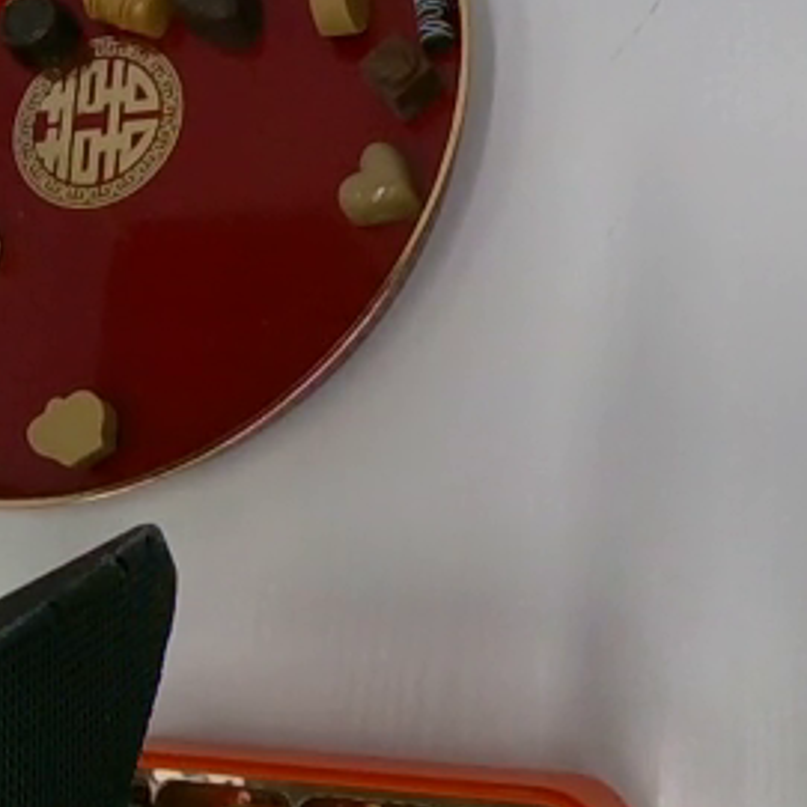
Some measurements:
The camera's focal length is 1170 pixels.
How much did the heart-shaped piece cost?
Can't tell from the photo.

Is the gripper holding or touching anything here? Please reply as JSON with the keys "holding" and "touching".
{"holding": null, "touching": null}

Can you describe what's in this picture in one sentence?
A round red tray with a gold rim and a gold emblem holds several chocolate-like pieces on a pale surface, with a dark gripper finger and part of an orange-edged container near the bottom.

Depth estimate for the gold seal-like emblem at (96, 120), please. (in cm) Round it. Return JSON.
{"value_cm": 44}

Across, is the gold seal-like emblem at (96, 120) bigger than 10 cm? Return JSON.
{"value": false}

